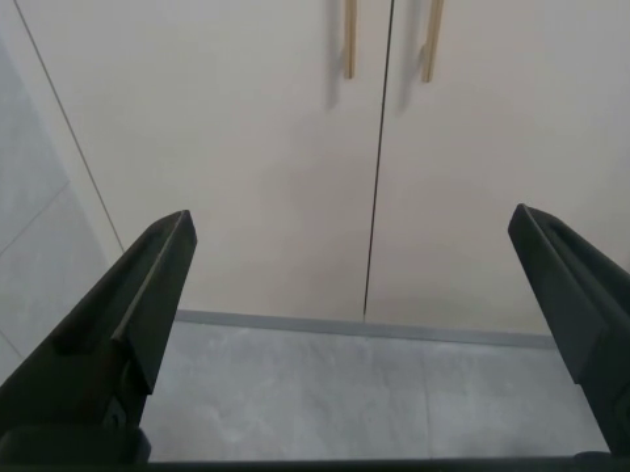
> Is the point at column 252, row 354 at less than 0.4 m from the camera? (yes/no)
no
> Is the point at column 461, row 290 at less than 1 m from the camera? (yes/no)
yes
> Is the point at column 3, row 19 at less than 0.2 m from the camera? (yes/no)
no
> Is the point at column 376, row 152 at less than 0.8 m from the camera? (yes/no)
yes
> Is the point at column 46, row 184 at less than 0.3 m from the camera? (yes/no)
no
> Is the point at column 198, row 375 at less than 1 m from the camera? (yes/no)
yes
